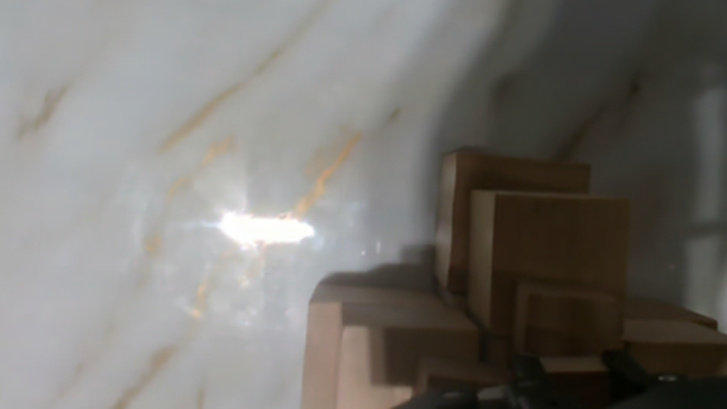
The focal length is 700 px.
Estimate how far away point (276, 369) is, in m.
0.340
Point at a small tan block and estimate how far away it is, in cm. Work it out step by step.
Location: (568, 315)
Endpoints: (515, 319), (622, 319)
Apparent size = 622 - 515 = 107 px
Actual size ≈ 3.6 cm
Depth = focal length × actual size / apparent size = 700 × 3.6 / 107 = 23.6 cm
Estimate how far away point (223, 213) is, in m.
0.334
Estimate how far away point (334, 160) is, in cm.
34.0
